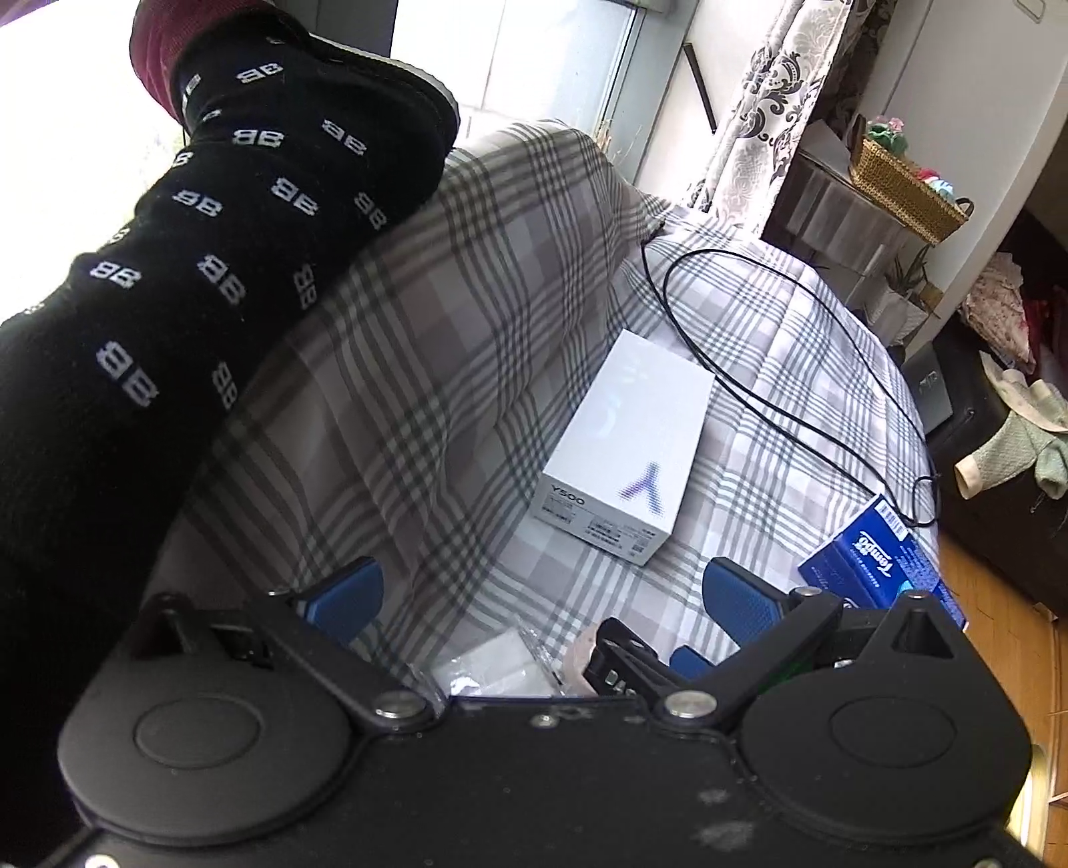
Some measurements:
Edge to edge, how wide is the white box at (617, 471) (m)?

Something like 0.092 meters.

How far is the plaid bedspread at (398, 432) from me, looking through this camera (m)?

I'd estimate 0.233 meters.

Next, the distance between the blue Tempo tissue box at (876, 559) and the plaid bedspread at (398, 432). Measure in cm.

Somewhere around 35.5 centimeters.

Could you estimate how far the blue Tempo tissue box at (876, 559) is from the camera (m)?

Its depth is about 0.322 meters.

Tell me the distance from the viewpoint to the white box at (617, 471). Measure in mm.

Somewhere near 330 millimeters.

